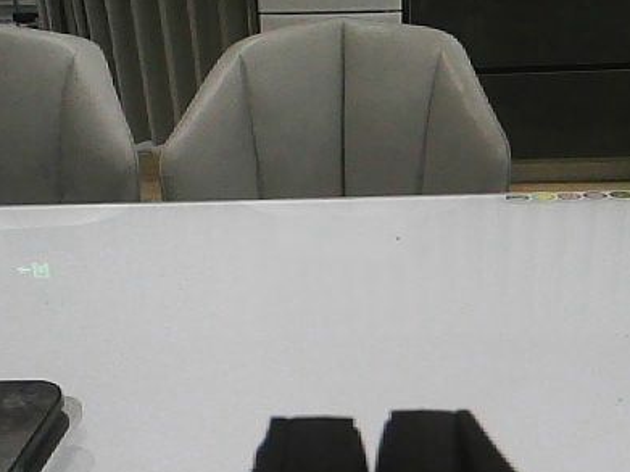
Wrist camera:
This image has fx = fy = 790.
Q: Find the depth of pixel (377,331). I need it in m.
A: The depth is 0.577 metres.
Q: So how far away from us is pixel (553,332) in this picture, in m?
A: Its depth is about 0.559 metres.
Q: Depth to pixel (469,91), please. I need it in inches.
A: The camera is 41.4 inches from pixel (469,91).
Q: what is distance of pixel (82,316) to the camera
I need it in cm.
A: It's 62.9 centimetres away.
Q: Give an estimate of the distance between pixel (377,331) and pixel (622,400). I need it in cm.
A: 17.7 centimetres
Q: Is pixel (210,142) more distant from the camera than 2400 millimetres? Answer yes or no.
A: No
